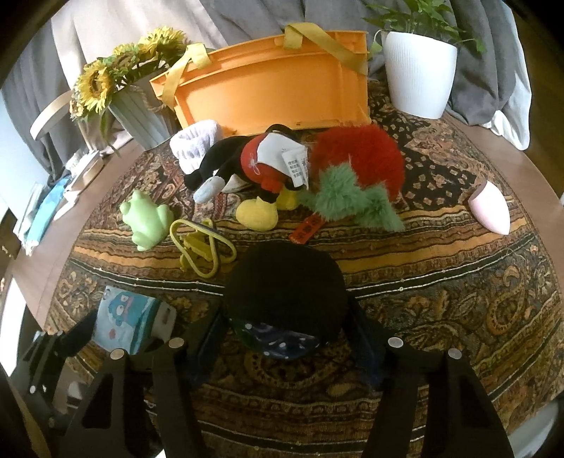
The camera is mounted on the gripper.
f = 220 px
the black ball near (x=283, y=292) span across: 2 inches
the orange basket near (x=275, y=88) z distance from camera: 9 inches
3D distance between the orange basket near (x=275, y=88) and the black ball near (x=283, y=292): 10 inches
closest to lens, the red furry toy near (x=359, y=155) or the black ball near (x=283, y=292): the black ball
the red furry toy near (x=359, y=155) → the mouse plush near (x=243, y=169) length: 3 inches
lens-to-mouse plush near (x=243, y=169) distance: 6 inches
